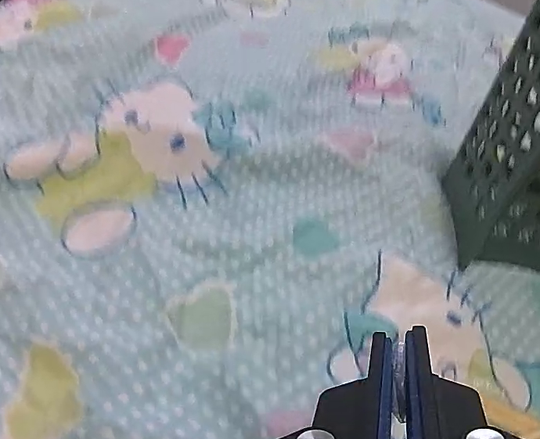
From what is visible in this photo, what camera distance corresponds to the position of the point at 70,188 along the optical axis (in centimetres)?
20.1

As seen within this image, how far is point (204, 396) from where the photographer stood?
0.504 feet

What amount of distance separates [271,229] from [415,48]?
24.8 centimetres

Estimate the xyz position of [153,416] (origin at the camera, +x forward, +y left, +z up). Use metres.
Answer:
(0.145, 0.040, -0.062)

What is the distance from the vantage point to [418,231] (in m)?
0.228

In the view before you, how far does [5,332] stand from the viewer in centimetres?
15.3

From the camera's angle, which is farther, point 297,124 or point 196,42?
point 196,42

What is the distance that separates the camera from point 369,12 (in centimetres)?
39.7

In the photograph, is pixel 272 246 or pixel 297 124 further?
pixel 297 124

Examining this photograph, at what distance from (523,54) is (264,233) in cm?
14.4

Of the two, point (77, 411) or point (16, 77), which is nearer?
point (77, 411)

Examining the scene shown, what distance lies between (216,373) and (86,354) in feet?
0.152

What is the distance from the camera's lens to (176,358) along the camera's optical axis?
16.1 cm

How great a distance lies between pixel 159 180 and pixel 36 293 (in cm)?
7.6

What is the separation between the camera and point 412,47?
0.370 metres

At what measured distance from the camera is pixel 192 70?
0.277 metres

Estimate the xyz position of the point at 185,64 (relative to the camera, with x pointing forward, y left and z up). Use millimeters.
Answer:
(280, 54, 92)

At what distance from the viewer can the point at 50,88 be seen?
0.795 feet

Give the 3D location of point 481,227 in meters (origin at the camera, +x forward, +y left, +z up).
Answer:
(0.209, -0.098, -0.003)

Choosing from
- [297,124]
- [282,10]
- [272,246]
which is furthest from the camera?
[282,10]

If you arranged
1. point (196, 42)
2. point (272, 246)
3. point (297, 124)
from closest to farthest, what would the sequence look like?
point (272, 246) < point (297, 124) < point (196, 42)

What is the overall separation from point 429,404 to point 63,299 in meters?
0.135

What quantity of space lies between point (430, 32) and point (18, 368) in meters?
0.409
